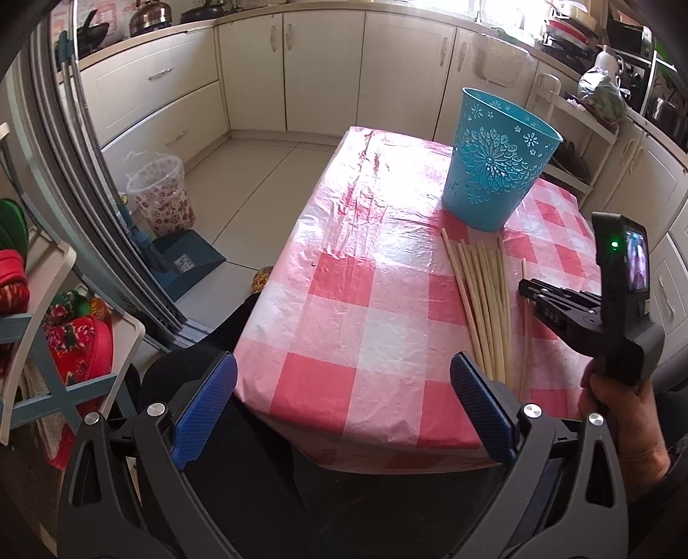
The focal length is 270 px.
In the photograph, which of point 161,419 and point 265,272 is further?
point 265,272

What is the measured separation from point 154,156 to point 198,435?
1077 millimetres

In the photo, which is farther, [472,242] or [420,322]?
[472,242]

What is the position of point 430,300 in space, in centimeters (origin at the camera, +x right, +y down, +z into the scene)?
(8.4, 2.0, 24.2)

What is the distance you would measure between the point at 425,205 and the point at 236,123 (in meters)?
1.39

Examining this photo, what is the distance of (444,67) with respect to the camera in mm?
775

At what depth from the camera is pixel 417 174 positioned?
1.232ft

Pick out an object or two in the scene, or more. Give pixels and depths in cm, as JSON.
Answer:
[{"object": "small floral-patterned bin", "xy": [161, 196], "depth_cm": 68.8}, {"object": "table", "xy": [344, 327], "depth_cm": 21.8}]

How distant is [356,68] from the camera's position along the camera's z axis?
88.7 centimetres

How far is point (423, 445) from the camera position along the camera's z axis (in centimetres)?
16.4

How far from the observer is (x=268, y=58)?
0.90 meters

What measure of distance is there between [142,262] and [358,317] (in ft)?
1.67

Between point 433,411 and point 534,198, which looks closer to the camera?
point 433,411

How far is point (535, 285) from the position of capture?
9.00 inches

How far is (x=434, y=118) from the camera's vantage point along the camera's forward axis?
3.230ft

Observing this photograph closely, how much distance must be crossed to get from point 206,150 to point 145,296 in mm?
1041

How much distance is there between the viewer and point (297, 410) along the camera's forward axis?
0.17m

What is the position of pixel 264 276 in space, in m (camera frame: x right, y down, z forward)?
(-0.212, -0.008, 0.703)
